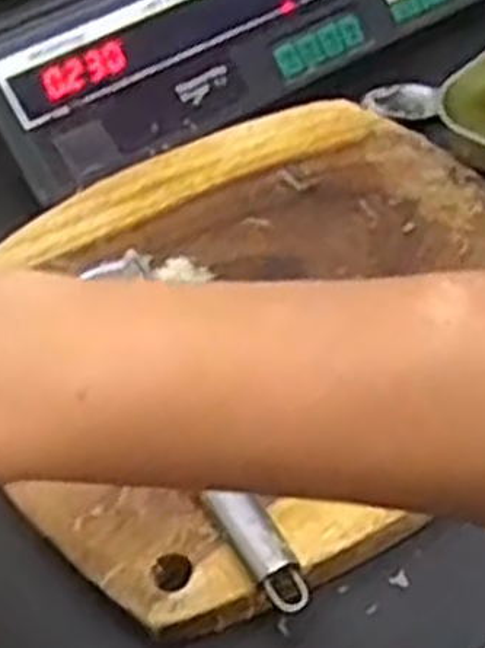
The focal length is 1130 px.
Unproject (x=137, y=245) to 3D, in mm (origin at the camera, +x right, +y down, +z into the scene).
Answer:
(-58, -44, 641)

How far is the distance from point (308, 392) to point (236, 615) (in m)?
0.247

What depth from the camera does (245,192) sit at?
0.659 m

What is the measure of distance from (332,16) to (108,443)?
0.513m

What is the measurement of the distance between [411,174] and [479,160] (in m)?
0.041

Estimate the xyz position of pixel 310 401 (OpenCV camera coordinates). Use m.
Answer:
(0.017, 0.019, 0.272)

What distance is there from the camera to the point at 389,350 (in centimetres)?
27.3

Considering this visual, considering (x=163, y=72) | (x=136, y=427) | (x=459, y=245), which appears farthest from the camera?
(x=163, y=72)

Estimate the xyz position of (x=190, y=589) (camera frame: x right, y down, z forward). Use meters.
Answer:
(-0.022, 0.114, 0.487)

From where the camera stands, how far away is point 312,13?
2.368ft

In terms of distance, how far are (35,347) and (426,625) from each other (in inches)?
10.58

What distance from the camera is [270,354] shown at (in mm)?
274

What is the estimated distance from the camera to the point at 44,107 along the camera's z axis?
0.673 metres

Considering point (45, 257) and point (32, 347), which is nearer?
point (32, 347)

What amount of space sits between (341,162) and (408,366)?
402 mm

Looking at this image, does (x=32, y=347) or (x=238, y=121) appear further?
(x=238, y=121)

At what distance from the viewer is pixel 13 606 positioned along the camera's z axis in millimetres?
490

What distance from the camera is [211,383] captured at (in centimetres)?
27.1

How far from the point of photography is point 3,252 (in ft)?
2.142

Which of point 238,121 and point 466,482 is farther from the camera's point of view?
point 238,121

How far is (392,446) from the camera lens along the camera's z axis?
27.6 cm

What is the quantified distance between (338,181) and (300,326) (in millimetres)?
383

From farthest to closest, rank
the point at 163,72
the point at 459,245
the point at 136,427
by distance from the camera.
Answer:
the point at 163,72 → the point at 459,245 → the point at 136,427
